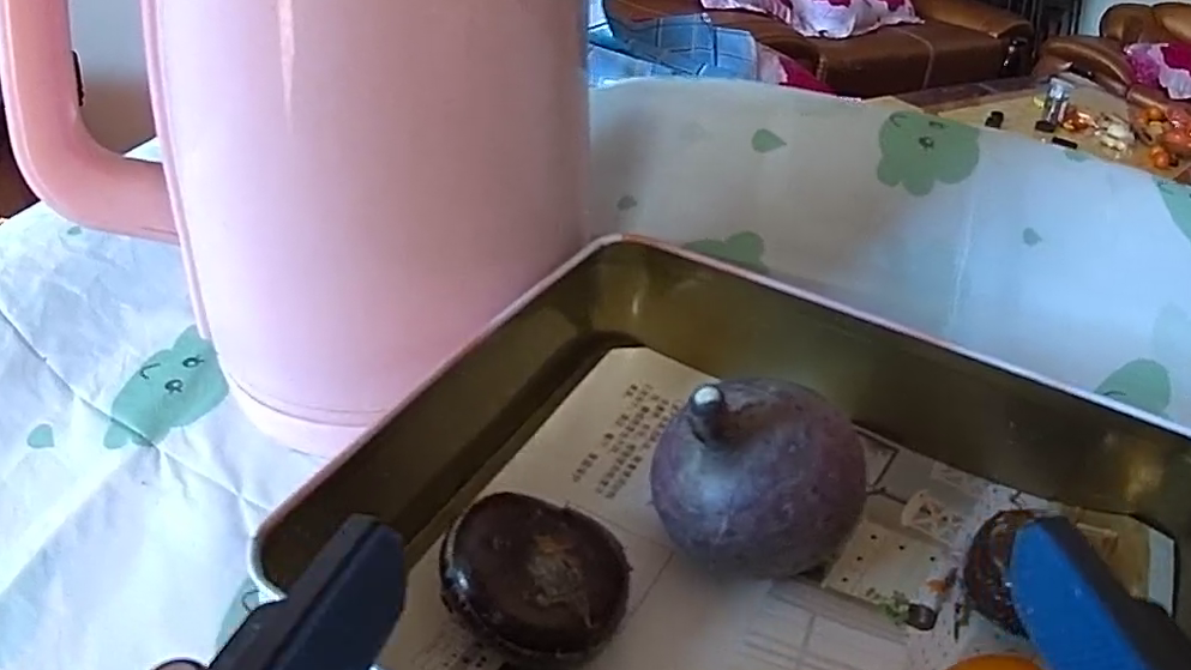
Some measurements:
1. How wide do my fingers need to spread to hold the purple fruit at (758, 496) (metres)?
about 0.051 m
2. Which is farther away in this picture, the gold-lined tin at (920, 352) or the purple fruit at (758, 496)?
the gold-lined tin
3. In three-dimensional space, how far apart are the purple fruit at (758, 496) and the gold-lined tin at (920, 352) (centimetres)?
about 7.4 cm
